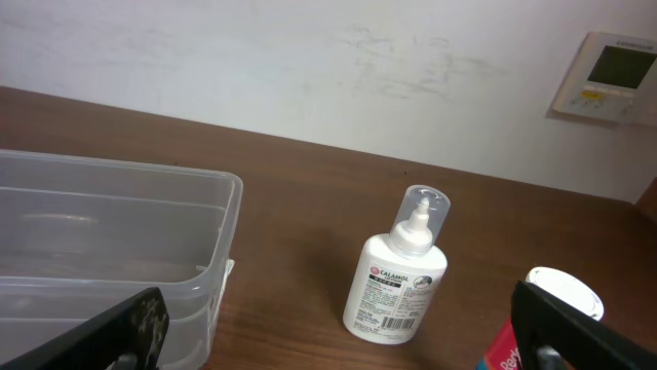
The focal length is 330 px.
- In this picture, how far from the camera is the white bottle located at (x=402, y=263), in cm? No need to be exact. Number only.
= 24
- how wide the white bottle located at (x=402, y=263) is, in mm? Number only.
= 62
